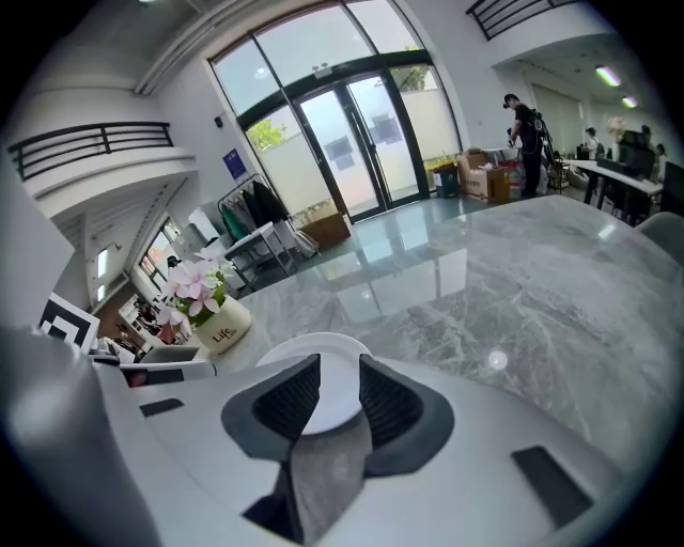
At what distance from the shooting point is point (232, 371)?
0.232 m

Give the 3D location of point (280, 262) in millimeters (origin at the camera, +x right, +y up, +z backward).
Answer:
(-745, 189, -1901)

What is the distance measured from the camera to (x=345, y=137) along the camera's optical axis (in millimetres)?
2117

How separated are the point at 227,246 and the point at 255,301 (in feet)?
9.004

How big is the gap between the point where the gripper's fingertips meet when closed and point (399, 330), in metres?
0.112

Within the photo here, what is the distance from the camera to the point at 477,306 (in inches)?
6.27

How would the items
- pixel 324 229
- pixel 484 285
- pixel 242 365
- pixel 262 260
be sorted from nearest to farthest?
1. pixel 484 285
2. pixel 242 365
3. pixel 262 260
4. pixel 324 229

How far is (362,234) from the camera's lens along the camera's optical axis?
2389mm

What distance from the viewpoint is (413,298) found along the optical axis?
0.214 m

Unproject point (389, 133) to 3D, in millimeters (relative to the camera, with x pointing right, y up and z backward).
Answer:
(789, 2373, -2060)

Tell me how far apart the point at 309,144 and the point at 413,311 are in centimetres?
302.1

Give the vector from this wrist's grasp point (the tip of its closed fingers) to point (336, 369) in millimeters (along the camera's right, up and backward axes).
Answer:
(1, -57, -72)

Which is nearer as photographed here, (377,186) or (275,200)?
(275,200)

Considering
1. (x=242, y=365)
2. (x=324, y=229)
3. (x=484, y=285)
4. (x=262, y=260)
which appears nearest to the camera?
(x=484, y=285)

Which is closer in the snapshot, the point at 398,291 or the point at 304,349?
the point at 304,349

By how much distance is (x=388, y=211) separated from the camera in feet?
9.072

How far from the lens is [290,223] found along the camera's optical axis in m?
2.475

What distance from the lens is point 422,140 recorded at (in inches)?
82.34

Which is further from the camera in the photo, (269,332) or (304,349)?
(269,332)

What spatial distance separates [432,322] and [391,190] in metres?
2.999

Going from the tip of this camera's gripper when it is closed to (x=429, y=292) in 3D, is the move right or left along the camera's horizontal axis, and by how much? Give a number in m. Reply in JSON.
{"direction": "right", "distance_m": 0.130}

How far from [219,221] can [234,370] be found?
3.226 meters

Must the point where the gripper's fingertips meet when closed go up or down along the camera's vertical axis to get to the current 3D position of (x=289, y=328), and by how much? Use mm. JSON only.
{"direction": "down", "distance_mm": 37}

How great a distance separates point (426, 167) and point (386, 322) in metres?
3.279

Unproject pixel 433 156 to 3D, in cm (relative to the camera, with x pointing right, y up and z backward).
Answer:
(162.3, 214.2, -222.4)

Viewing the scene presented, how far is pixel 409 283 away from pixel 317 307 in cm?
16.2

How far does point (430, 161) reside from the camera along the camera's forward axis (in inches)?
89.79
